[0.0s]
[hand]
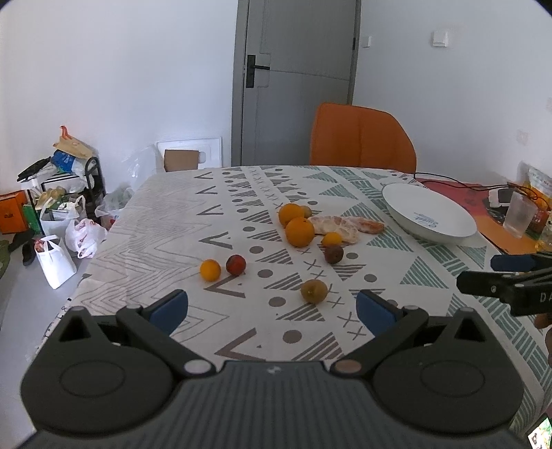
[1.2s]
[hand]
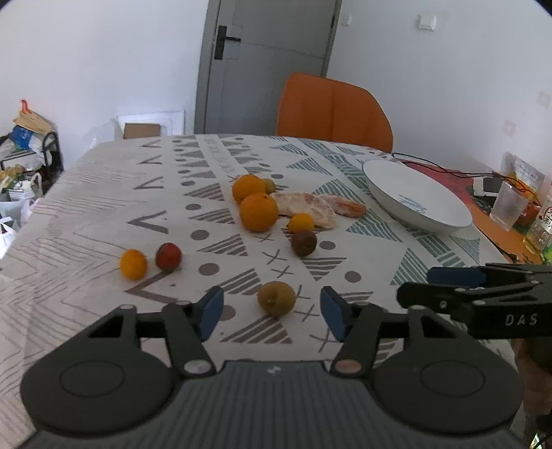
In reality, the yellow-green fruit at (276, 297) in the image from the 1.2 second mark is 2.8cm wide.
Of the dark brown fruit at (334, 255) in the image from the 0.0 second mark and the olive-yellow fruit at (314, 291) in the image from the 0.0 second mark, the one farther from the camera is the dark brown fruit.
